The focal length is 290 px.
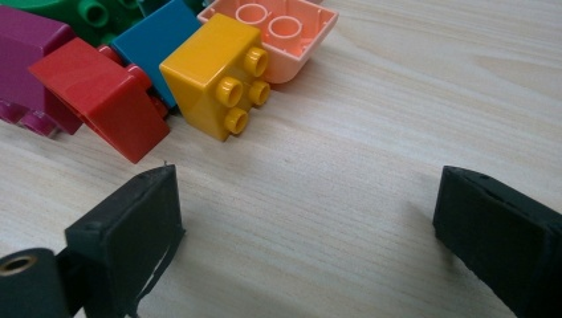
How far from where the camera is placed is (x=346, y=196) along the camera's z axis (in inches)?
4.10

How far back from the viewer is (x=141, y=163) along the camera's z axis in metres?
0.112

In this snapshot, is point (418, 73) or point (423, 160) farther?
point (418, 73)

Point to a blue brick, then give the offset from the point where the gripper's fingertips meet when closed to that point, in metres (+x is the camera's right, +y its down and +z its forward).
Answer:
(155, 36), offset (-0.054, -0.051, -0.009)

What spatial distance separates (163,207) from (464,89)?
131 millimetres

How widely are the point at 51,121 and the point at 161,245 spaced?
3.10 inches

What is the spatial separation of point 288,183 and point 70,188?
0.265 feet

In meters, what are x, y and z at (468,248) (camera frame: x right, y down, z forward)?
(0.048, 0.023, 0.074)

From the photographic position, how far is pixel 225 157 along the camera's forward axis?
11.2 cm

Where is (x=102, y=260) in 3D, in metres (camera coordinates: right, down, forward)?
(-0.033, 0.019, 0.054)

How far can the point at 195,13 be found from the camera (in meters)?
0.124

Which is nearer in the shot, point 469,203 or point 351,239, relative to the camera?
point 469,203

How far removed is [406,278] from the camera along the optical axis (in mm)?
91

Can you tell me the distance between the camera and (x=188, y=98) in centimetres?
9.8

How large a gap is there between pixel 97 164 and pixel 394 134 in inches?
4.64

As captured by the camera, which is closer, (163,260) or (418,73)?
(163,260)

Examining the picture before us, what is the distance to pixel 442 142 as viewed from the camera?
0.114m

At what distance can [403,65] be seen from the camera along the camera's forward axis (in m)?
0.134

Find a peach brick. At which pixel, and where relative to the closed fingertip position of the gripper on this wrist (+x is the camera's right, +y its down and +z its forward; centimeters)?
(279,33), offset (-0.9, -5.7, 0.4)

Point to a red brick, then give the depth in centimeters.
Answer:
(100, 100), 8.6 centimeters
